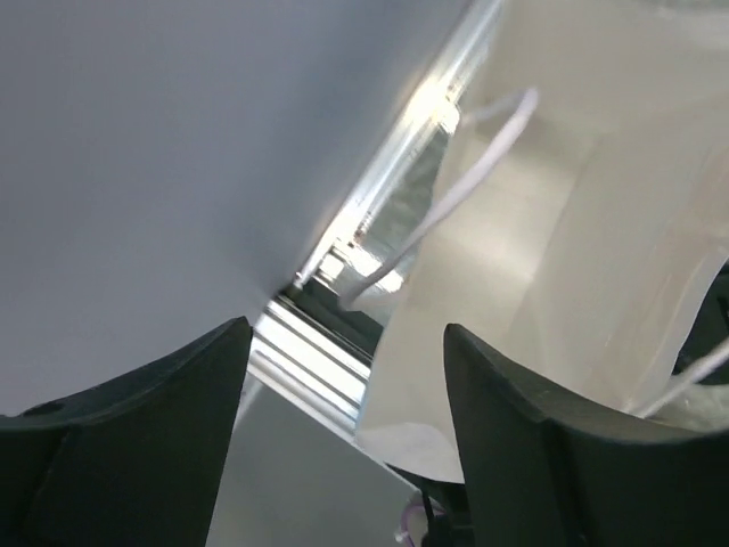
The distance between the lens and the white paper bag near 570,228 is 39.4 centimeters.
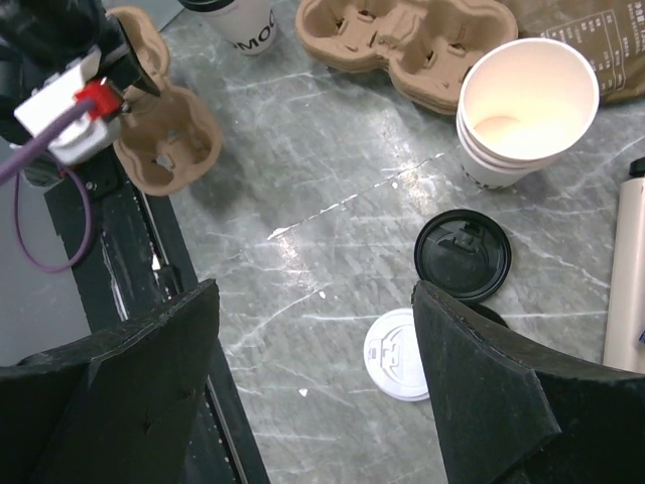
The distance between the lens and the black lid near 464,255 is 39.9 centimeters.
